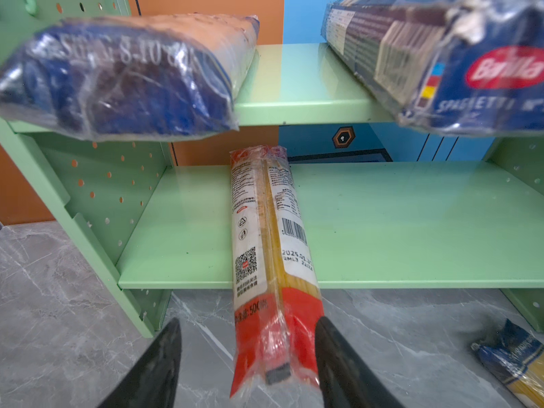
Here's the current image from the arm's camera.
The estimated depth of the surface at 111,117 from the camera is 7.2 centimetres.
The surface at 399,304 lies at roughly 34.4 centimetres from the camera.
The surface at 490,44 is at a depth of 7.1 centimetres.
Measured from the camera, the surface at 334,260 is 23.4 centimetres away.
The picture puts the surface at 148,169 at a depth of 29.1 centimetres.
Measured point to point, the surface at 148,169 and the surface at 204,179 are 7.6 centimetres apart.
